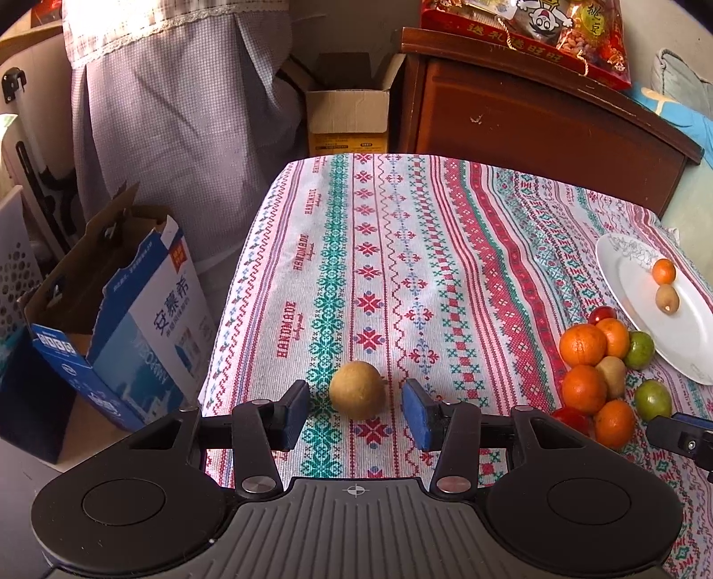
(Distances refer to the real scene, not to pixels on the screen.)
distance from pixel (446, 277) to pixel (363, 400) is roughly 12.0 centimetres
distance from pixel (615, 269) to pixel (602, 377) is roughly 16.5 centimetres
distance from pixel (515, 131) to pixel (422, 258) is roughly 23.5 centimetres
